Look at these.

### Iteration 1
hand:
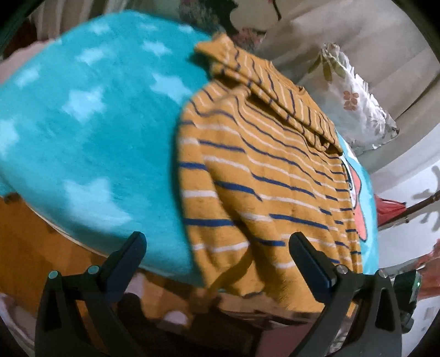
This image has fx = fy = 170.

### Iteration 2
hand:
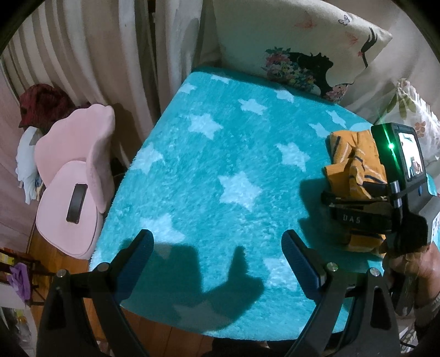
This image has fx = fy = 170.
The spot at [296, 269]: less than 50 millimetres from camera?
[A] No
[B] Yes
A

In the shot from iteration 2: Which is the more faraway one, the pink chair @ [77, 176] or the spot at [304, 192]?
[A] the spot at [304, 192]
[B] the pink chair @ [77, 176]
B

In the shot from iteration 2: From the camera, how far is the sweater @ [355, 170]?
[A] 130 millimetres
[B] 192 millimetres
B

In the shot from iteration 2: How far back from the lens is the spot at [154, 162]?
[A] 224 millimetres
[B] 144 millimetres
A

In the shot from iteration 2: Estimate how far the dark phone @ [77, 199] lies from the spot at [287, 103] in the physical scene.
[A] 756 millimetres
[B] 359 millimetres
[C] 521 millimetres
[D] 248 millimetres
A

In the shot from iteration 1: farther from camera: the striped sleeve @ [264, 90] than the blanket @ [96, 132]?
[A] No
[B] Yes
B

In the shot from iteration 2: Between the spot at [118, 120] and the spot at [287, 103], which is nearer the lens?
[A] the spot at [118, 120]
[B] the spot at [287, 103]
B

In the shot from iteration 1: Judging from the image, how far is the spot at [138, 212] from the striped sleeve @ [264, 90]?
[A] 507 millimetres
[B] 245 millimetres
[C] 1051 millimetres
B

